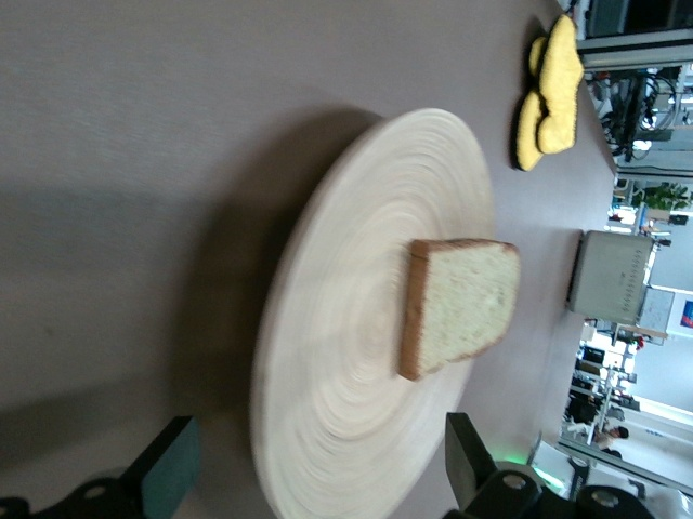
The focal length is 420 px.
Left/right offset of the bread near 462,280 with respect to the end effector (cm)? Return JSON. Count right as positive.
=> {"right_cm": 10.7}
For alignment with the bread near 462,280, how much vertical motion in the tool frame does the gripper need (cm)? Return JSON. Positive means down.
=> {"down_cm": -3.1}
